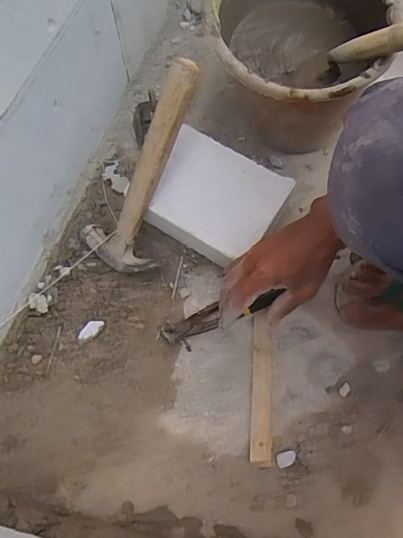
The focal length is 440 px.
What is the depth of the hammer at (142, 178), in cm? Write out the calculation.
Edges: (174, 61), (124, 272)
Actual size across the line of sight ≈ 27.7 cm
Apparent size = √((174 − 124)² + (272 − 61)²) = 217 px
Distance from the camera = focal length × actual size / apparent size = 440 × 27.7 / 217 = 56.2 cm
